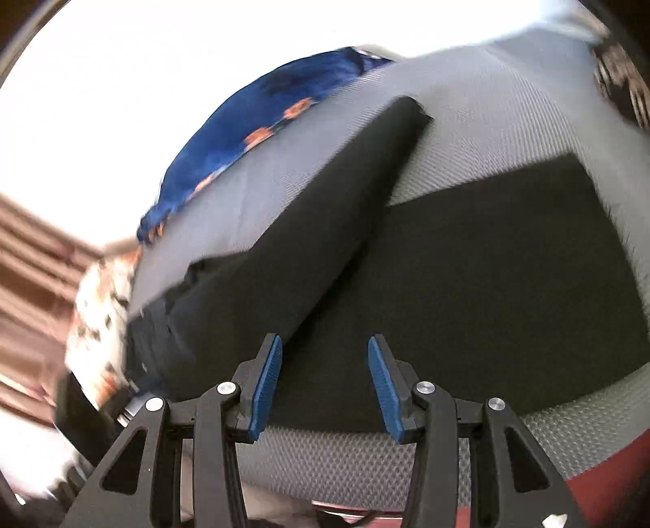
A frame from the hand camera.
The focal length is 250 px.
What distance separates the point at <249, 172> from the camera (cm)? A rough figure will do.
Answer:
43 cm
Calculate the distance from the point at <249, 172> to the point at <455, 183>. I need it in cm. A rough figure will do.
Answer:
37 cm
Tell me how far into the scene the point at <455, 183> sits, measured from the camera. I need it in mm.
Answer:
198 mm
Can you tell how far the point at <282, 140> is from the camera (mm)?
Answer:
407 mm
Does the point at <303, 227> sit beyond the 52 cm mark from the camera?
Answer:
no
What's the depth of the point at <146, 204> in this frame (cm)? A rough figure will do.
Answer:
72 cm
